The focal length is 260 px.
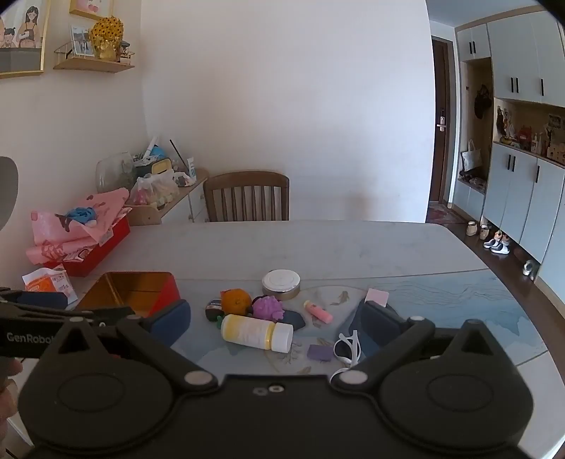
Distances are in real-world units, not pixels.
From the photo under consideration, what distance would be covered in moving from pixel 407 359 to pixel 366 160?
1.421 m

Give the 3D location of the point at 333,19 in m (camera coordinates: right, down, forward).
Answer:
(0.285, -1.139, 0.969)

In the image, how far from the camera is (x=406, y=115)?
1185mm

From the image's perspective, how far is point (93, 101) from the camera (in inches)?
30.85

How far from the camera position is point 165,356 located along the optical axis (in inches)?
2.49

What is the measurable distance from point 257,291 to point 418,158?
4.192ft

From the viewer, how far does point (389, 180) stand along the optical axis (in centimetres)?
137.3

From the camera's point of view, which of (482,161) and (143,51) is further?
(482,161)

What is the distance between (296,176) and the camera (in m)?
1.395

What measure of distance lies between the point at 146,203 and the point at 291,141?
31.27 inches

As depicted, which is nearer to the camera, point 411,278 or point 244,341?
point 244,341

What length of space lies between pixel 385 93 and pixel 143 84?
1.331 metres

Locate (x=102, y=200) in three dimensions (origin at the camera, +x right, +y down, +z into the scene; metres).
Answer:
(-0.591, -0.139, 0.735)

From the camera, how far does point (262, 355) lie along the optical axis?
14.96 inches

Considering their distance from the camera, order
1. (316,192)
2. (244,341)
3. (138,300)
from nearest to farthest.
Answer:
(244,341) < (138,300) < (316,192)

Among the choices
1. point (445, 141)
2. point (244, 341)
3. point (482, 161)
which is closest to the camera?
point (244, 341)

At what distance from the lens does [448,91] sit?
229.9cm

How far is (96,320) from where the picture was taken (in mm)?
125

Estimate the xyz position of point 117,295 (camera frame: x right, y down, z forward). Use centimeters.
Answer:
(-36.7, 12.4, 51.3)

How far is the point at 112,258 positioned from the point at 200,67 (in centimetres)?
107.4

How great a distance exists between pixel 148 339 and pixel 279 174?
1.281 m

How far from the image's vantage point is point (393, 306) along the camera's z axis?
0.455 metres
